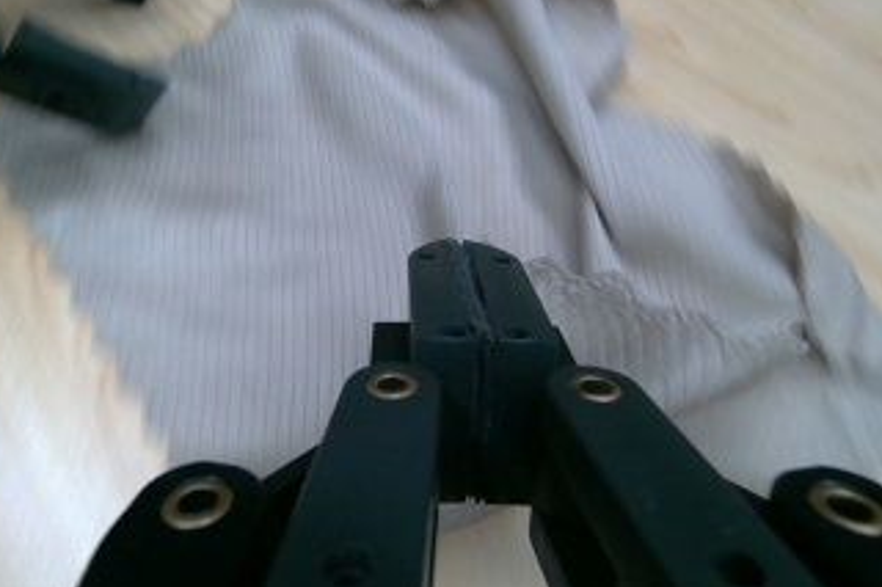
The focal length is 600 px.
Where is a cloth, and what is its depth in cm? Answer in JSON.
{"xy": [387, 117], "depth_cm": 19.9}
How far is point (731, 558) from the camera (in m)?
0.048
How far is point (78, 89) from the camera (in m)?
0.168
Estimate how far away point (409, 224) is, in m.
0.178
